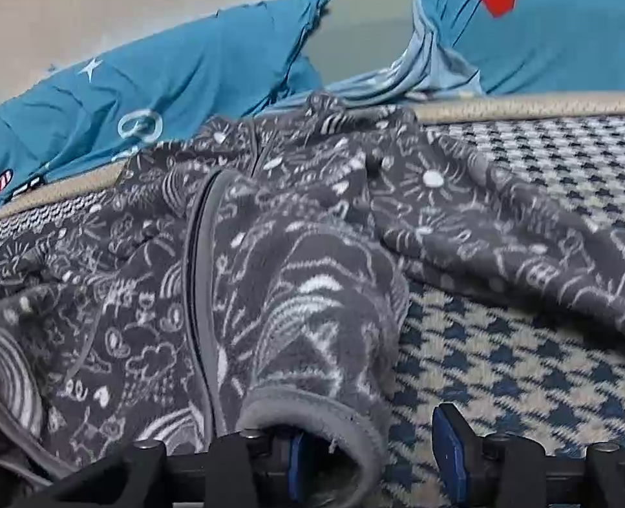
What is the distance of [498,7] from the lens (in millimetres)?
475

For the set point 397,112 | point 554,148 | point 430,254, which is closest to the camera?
point 430,254

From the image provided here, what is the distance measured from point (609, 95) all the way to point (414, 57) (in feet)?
0.757

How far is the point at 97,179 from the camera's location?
0.619 metres

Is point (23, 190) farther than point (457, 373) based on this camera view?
Yes

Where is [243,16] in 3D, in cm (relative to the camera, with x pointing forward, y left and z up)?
(55.1, 9.3, 29.7)

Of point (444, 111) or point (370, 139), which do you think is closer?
point (370, 139)

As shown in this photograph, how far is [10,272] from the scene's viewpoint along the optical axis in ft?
1.438

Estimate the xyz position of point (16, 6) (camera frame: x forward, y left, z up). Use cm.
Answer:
(63.5, 52.0, 43.3)

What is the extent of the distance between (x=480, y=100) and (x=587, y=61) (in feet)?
0.479

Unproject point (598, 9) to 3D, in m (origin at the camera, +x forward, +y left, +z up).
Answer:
(0.445, -0.323, 0.302)

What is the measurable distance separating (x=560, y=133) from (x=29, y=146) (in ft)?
2.382

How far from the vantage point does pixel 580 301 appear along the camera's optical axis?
0.676ft

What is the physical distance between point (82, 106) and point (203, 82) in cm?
19.6

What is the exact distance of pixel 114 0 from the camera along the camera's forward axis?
0.622 meters

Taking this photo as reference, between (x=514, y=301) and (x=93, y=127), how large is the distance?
1.968 feet

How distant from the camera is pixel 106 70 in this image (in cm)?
60.1

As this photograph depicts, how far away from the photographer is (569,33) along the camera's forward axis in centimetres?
46.4

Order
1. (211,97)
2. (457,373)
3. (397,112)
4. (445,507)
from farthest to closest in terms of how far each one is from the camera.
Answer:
(211,97)
(397,112)
(457,373)
(445,507)

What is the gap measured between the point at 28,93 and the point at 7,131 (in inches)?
2.77

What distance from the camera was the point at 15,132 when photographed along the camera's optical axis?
0.654m

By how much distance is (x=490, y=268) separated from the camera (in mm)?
243

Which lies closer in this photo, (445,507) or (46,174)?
(445,507)
